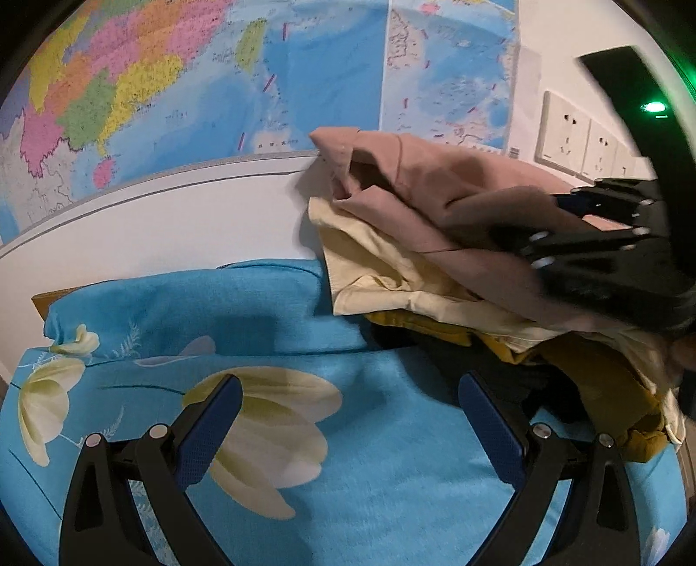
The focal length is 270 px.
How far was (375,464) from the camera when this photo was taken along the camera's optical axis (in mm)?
168

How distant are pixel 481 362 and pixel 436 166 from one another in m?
0.139

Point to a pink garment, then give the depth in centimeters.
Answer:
[435,196], 15.1 centimeters

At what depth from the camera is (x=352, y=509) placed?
14.2 centimetres

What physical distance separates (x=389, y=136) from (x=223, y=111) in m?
0.135

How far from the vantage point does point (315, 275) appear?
0.258 meters

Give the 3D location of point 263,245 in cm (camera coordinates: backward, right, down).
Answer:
(-25.0, -8.3, -5.6)

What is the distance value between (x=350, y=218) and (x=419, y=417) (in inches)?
6.41

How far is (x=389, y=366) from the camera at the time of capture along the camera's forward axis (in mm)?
228

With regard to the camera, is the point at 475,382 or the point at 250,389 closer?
the point at 475,382

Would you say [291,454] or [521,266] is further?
[291,454]

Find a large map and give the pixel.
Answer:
(218, 79)

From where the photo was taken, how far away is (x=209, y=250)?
243 mm

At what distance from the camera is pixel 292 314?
10.82 inches

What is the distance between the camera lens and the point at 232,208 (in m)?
0.219

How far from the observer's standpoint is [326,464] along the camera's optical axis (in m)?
0.167

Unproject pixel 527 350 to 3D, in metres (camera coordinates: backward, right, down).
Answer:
(-0.165, 0.133, 0.035)

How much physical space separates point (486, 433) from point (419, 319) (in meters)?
0.119

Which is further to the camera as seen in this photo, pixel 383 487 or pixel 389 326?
pixel 389 326
